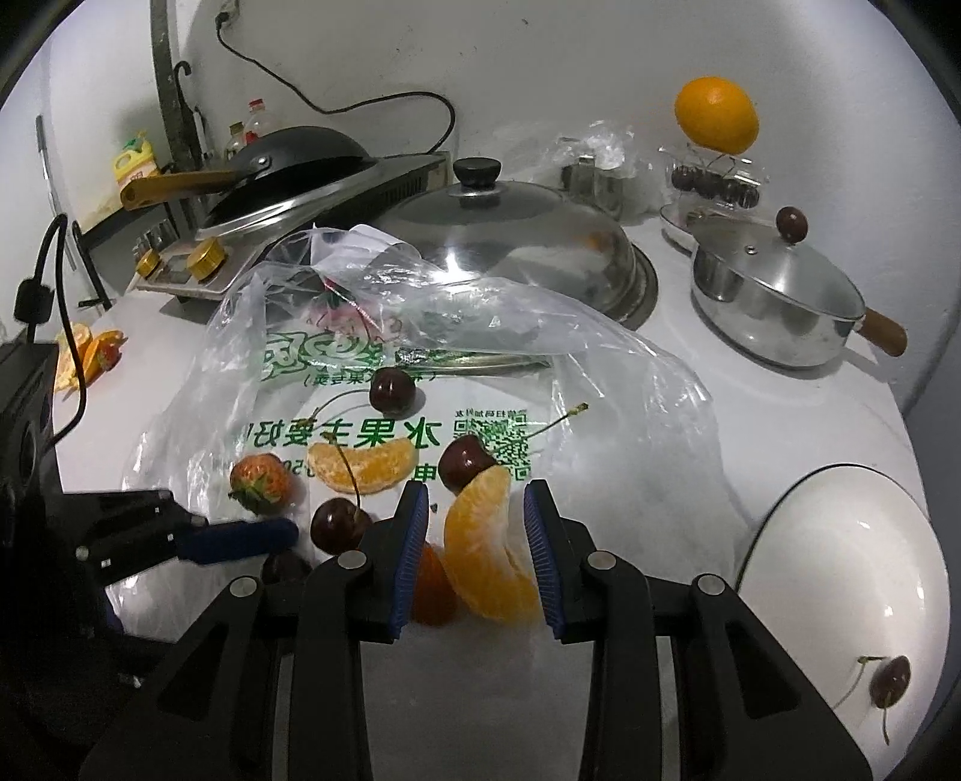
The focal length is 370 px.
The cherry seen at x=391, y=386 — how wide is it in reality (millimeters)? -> To fit around the cherry seen at x=391, y=386, the fingers should spread 26 millimeters.
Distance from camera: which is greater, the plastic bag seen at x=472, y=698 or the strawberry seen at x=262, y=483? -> In this photo, of the plastic bag seen at x=472, y=698 and the strawberry seen at x=262, y=483, the more distant one is the strawberry.
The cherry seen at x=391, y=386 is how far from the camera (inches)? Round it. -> From the lens, the cherry seen at x=391, y=386 is about 8 inches away.
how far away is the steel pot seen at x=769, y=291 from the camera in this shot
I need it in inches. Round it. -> Relative to the camera, the steel pot seen at x=769, y=291 sits at a depth of 7 inches.
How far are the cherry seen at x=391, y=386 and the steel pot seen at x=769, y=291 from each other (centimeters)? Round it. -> The cherry seen at x=391, y=386 and the steel pot seen at x=769, y=291 are 24 centimeters apart.
